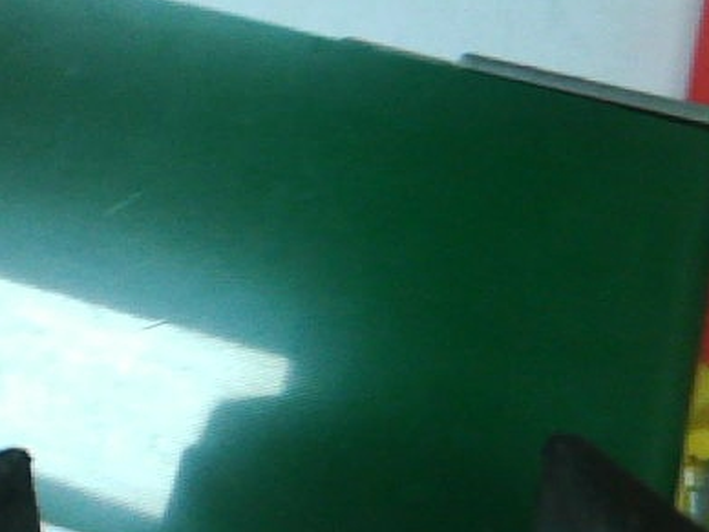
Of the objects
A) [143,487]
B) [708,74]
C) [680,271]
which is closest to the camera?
[143,487]

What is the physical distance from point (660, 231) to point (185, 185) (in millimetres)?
128

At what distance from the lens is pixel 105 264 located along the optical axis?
235 millimetres

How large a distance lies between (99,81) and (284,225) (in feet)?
0.214

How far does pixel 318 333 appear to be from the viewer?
23.7cm

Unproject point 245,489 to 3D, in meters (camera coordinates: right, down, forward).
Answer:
(-0.028, 0.057, 0.228)

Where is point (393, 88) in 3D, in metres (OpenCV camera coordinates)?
(0.011, -0.049, 0.251)

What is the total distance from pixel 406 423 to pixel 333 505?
0.028 m

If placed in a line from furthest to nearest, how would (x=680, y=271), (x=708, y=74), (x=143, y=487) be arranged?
(x=708, y=74)
(x=680, y=271)
(x=143, y=487)

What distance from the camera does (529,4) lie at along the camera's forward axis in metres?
0.335

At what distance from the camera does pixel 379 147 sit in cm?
24.7

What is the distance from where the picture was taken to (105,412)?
0.750 feet

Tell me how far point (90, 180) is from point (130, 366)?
0.052 meters

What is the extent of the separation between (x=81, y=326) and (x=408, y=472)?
3.66 inches

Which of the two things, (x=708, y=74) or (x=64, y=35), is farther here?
(x=708, y=74)

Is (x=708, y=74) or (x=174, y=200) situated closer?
(x=174, y=200)

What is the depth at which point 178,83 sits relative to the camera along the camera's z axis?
0.807 ft

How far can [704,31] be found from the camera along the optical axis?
30.3 cm

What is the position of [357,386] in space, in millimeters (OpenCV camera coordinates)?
(1, 31, 235)

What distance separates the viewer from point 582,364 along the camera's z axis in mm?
241

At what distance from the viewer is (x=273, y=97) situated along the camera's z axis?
24.7 centimetres

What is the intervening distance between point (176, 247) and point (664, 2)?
0.209 m

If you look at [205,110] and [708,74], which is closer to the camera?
[205,110]
